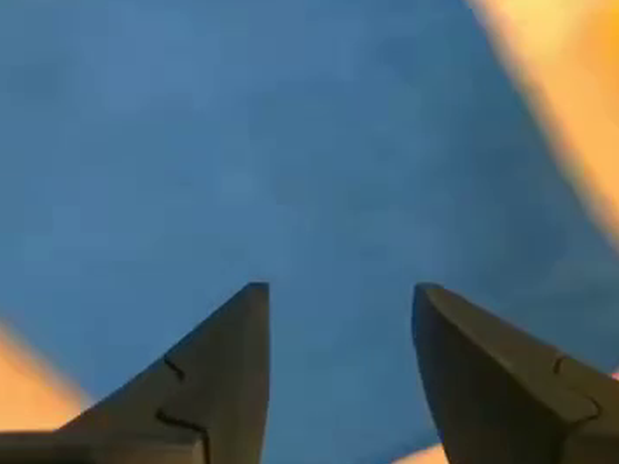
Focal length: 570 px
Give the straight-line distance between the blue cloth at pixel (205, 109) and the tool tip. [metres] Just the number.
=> 0.163
